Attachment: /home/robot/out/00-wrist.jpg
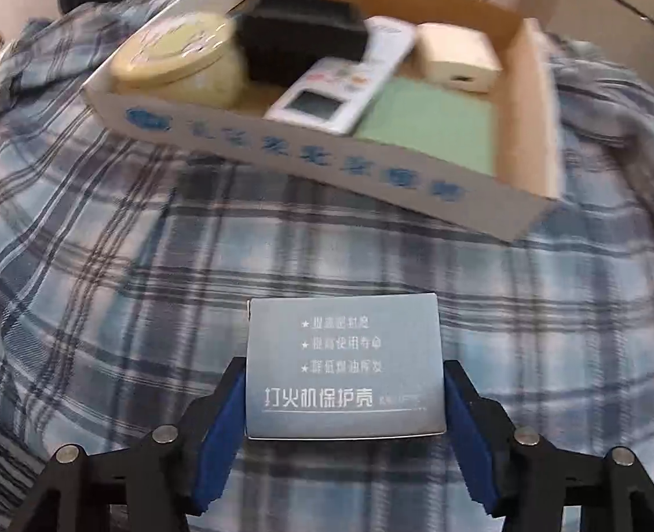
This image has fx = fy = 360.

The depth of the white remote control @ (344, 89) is 16.8 centimetres.
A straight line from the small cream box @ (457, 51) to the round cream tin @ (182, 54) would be 16.0 centimetres long.
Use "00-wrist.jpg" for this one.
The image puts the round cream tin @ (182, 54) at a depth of 13.7 centimetres.
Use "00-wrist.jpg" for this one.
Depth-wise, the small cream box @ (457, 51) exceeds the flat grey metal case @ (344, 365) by 7.6 centimetres.
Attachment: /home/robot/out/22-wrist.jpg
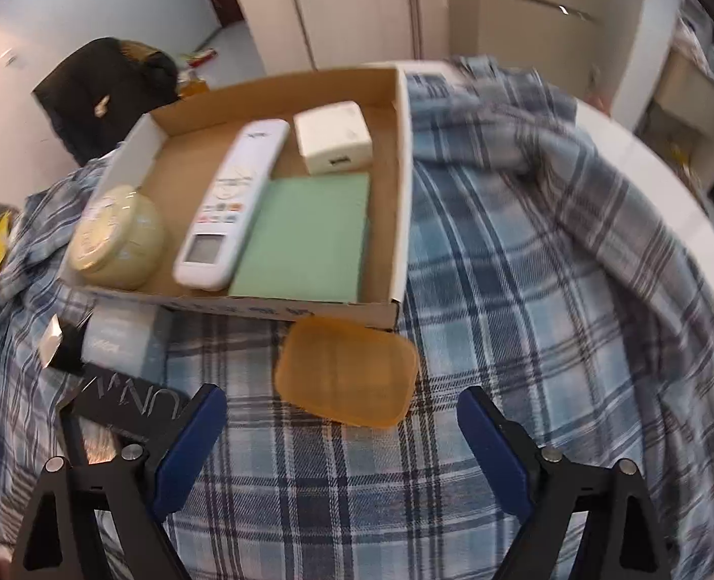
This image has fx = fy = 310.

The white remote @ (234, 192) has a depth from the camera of 18.0 centimetres.
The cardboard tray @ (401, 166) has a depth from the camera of 14.6 centimetres.
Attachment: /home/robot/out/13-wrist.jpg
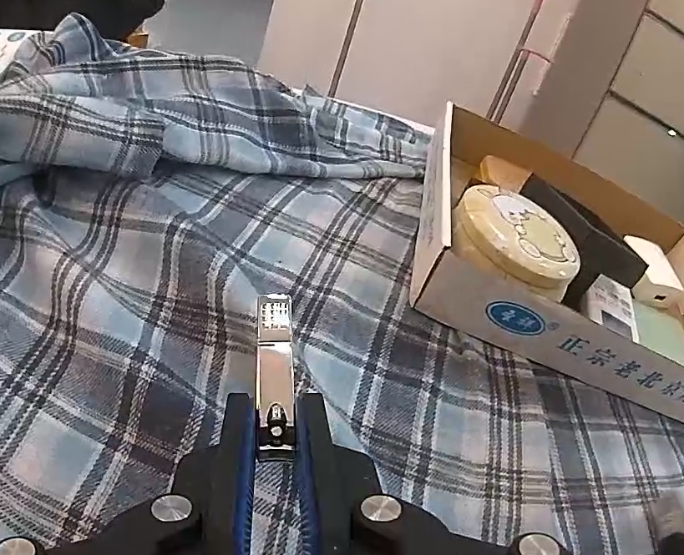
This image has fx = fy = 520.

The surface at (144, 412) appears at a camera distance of 15.4 centimetres.
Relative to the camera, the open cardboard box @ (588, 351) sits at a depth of 23.0 centimetres.
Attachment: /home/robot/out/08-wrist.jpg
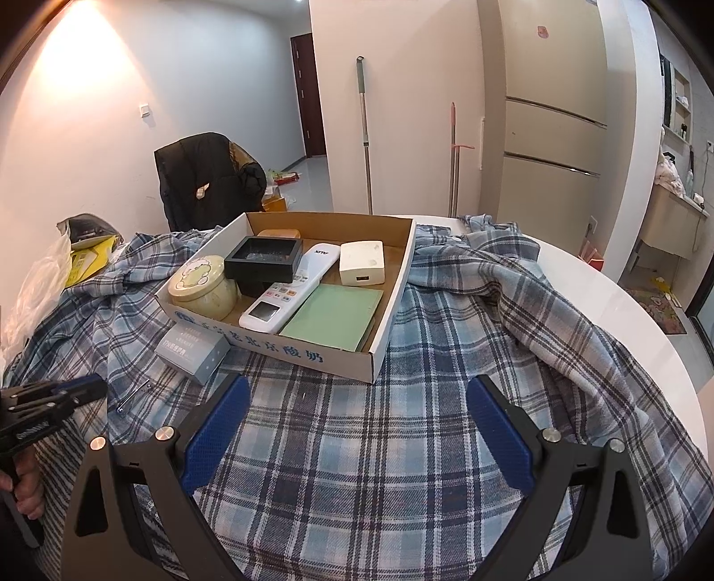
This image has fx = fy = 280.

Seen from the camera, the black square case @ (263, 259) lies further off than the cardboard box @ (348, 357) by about 8.4 centimetres.
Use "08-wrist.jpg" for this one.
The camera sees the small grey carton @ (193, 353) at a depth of 20.1 centimetres.
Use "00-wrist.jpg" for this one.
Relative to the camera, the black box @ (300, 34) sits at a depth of 15.1 centimetres.
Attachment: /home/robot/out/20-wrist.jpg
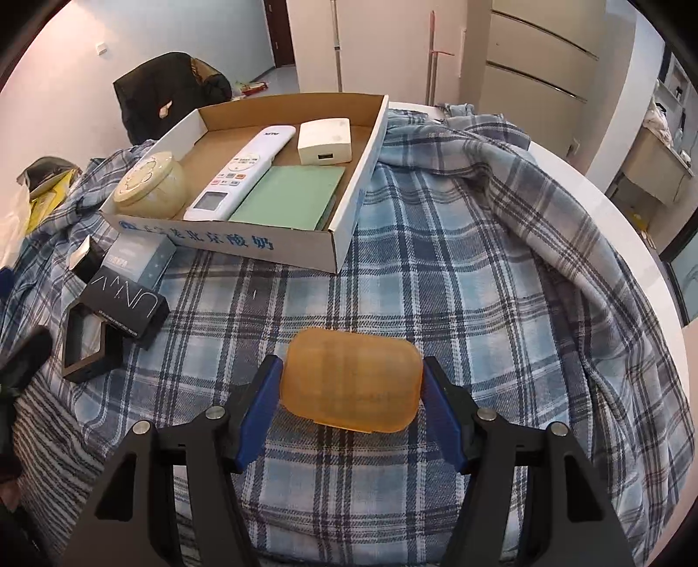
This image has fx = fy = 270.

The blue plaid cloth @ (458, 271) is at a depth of 15.6 centimetres.
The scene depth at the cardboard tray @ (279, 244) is 14.3 centimetres.
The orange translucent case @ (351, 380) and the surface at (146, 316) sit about 12.7 centimetres from each other.
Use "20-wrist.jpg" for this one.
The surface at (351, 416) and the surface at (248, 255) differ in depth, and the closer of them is the surface at (351, 416).
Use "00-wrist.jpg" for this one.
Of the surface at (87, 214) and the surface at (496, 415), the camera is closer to the surface at (496, 415).
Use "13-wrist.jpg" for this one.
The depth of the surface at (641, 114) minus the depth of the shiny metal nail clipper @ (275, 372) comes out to 101.5 centimetres.
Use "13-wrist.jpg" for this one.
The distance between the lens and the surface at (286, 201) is 27.9 centimetres.
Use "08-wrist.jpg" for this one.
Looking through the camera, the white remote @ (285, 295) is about 25.1 centimetres away.
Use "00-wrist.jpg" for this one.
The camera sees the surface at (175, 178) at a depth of 16.5 centimetres.
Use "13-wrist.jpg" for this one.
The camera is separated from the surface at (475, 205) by 23.7 centimetres.
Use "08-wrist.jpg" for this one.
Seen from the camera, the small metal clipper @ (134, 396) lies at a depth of 18.8 centimetres.
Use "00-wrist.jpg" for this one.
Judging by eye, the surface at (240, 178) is 16.5 centimetres from the camera.
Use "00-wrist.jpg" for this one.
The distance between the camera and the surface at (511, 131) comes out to 18.2 centimetres.
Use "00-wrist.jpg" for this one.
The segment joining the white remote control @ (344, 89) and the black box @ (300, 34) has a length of 3.7 centimetres.
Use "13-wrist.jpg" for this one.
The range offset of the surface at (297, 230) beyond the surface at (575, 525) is 8.0 centimetres.
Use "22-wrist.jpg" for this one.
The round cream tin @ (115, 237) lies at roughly 14.3 centimetres from the camera.
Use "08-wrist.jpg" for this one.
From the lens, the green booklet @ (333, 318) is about 23.9 centimetres away.
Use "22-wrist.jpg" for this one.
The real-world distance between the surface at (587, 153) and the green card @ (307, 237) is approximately 17.3 centimetres.
